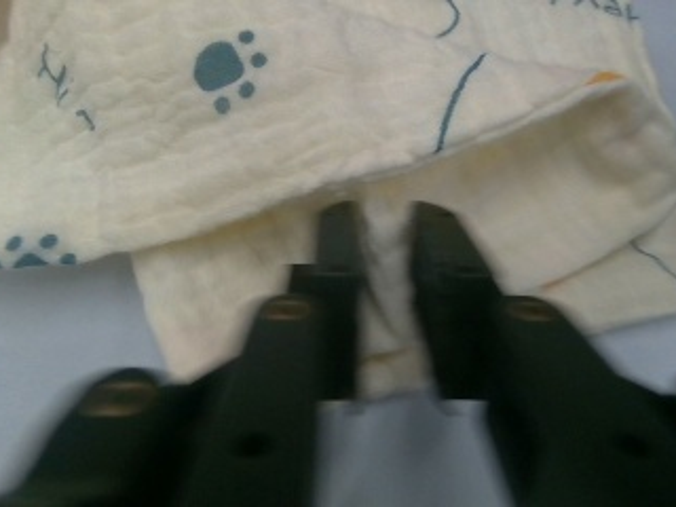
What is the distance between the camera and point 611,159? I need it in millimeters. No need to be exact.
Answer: About 118 mm.
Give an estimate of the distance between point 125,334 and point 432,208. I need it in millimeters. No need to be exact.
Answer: About 76 mm.
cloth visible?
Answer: Yes.
